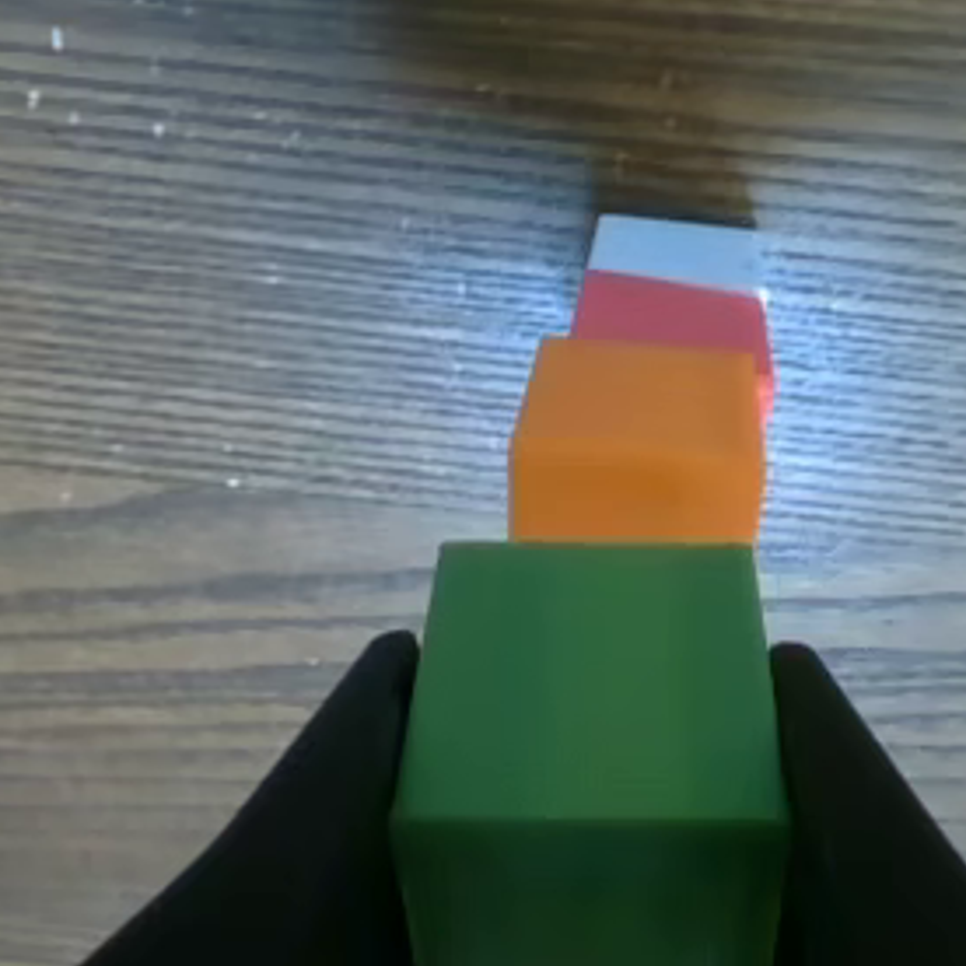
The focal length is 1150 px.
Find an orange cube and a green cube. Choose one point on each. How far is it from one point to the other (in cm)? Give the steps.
Orange cube: pixel (638, 456), depth ~ 12.0 cm
Green cube: pixel (593, 827), depth ~ 7.9 cm
Offset across the image ~ 2.2 cm
Depth offset = 12.0 - 7.9 = 4.1 cm
Total distance = sqrt(offset across the image**2 + depth offset**2) = sqrt(2.2**2 + 4.1**2) = 4.7 cm
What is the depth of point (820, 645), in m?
0.22
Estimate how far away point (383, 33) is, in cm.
17.6
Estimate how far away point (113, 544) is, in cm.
21.7
